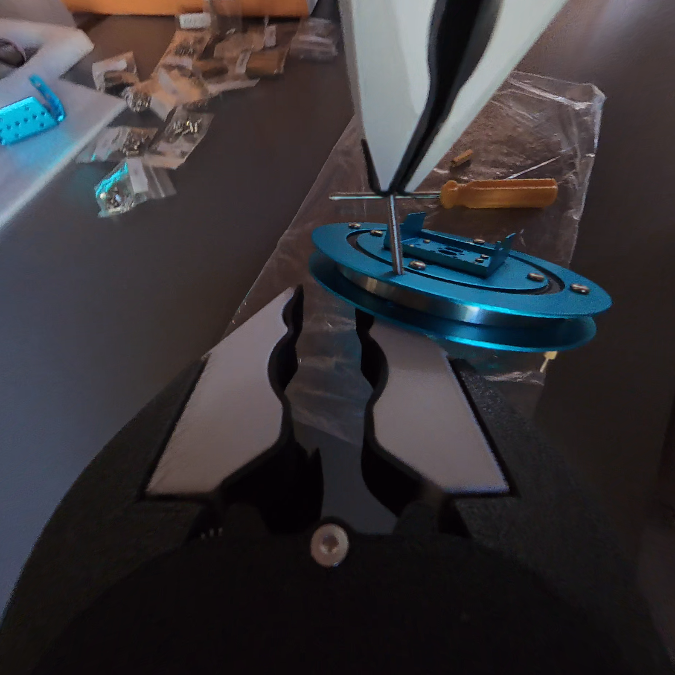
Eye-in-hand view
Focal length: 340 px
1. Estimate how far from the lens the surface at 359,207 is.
The surface at 359,207 sits about 23.4 cm away.
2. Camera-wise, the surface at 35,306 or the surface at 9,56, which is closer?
The surface at 35,306 is closest.
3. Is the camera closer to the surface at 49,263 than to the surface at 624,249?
No.
